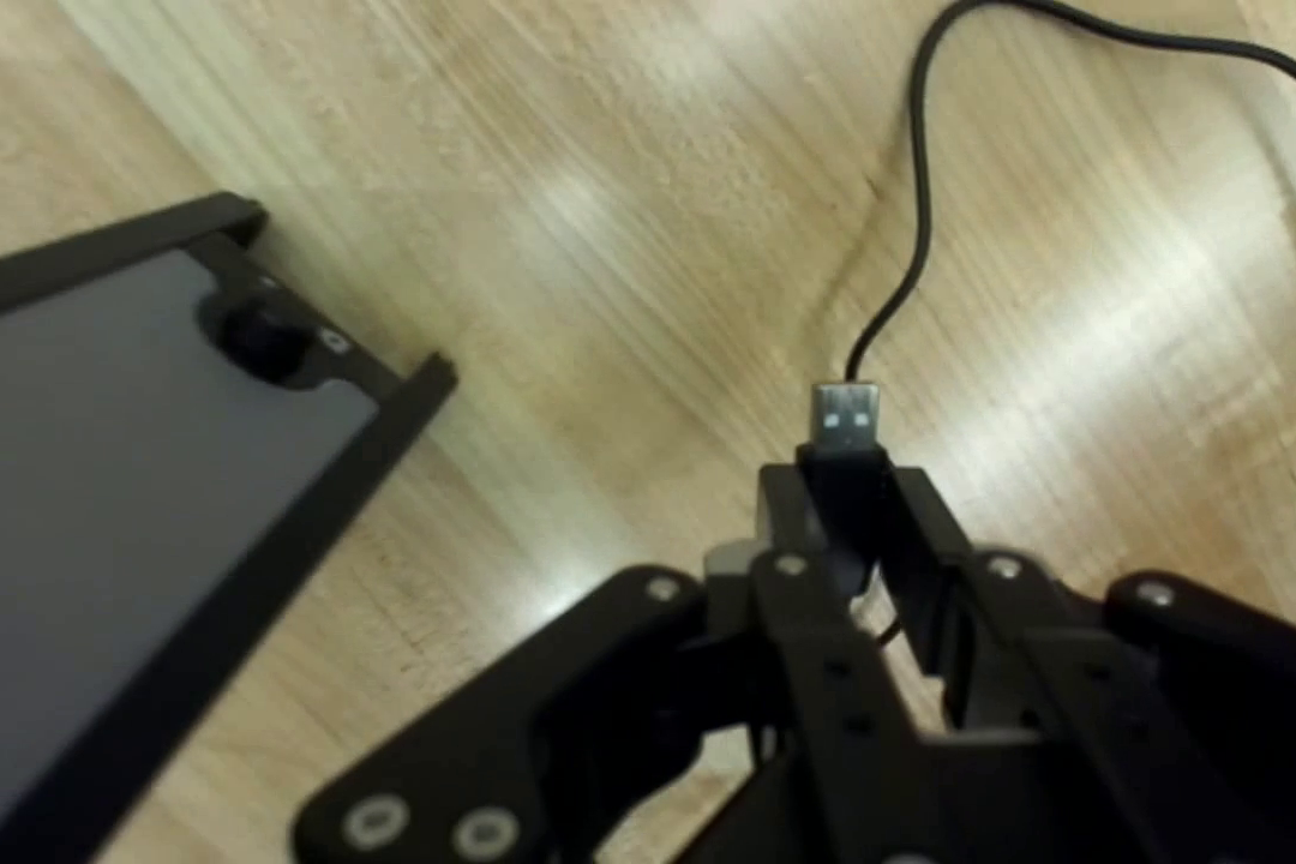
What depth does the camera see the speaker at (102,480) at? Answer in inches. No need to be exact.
Around 4 inches.
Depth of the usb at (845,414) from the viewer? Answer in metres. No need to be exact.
That's 0.17 metres.
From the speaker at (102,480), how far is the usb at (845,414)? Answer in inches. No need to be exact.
Around 5 inches.
